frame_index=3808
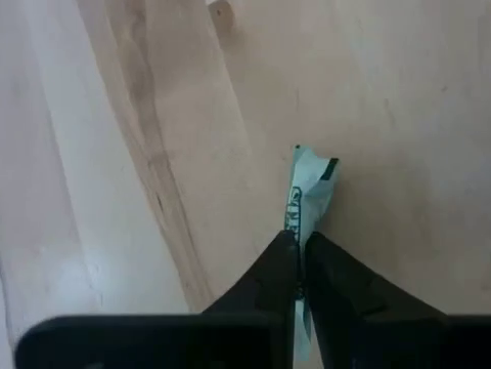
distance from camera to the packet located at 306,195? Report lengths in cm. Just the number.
10.3
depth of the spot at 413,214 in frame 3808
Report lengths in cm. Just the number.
9.8
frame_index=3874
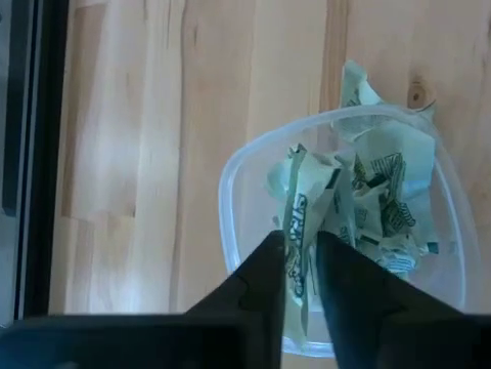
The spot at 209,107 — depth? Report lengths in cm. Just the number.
20.9
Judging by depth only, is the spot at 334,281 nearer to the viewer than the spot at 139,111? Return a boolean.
True
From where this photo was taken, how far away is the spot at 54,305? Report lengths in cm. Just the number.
28.8
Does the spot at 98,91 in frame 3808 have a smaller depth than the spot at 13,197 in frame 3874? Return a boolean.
True
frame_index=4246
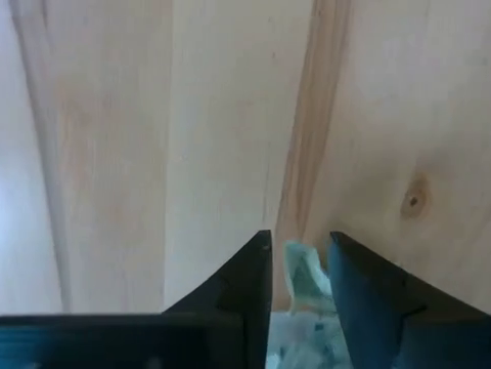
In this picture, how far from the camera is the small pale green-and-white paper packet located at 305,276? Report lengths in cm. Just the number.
12.9
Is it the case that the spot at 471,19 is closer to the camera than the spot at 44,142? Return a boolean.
True
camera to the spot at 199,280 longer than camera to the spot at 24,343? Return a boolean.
True
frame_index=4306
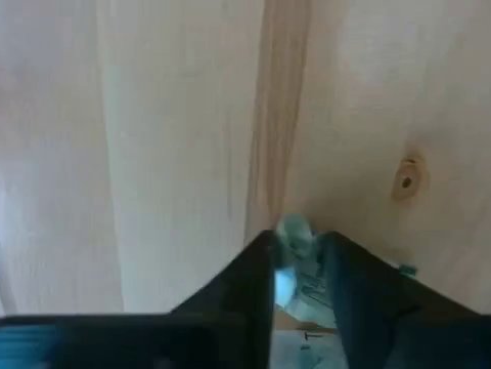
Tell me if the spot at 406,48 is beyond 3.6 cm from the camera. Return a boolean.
True
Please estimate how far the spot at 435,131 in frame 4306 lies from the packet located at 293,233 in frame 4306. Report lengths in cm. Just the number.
4.9
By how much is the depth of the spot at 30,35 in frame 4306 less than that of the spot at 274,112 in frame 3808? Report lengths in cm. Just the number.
2.3
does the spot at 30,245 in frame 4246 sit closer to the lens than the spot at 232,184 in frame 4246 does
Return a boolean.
False
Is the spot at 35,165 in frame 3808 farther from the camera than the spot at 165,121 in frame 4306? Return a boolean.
True
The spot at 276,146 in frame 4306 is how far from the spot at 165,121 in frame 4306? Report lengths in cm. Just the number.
3.3
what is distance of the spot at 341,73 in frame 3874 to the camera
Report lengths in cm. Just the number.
16.7
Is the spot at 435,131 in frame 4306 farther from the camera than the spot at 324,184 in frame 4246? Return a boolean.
False
